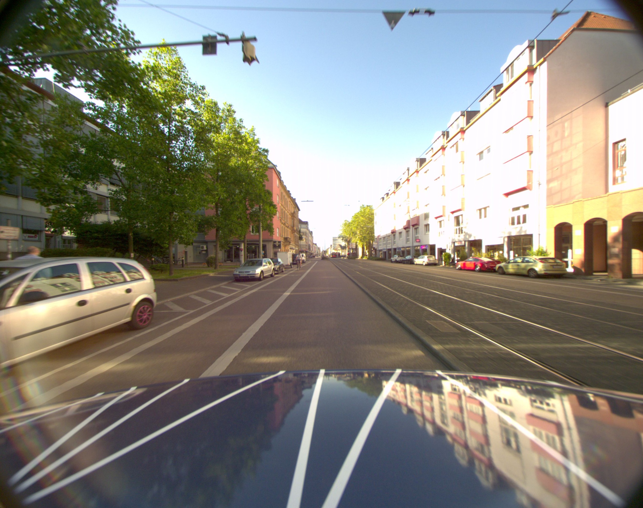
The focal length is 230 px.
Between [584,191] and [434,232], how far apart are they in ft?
56.0

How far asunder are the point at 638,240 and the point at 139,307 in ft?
88.0

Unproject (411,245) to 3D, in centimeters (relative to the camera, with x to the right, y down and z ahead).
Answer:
(1675, -211, 4260)

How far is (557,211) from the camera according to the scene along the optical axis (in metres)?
15.8

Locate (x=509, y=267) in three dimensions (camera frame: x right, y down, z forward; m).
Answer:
(14.00, 0.81, 16.95)

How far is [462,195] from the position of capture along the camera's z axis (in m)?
26.0

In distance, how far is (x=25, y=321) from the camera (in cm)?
306

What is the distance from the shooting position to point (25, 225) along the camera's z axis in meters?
17.8

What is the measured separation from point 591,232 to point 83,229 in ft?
129

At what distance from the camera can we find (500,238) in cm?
2101

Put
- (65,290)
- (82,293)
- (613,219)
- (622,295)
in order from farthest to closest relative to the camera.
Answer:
(613,219) → (622,295) → (65,290) → (82,293)

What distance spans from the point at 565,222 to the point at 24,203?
4125cm

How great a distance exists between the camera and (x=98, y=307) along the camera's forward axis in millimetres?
3998

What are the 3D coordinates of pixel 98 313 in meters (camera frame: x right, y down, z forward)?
(-4.00, 1.02, 4.03)

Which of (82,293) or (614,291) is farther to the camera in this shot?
(614,291)

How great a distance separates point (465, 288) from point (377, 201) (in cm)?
6553

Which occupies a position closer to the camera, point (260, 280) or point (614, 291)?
point (614, 291)

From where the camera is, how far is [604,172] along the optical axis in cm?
1654

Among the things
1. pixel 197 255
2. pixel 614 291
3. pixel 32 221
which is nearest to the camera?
pixel 614 291

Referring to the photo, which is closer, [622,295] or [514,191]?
[622,295]

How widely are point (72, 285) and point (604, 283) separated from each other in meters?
19.6

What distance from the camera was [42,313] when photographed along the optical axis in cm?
325

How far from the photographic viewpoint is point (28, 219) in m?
18.0
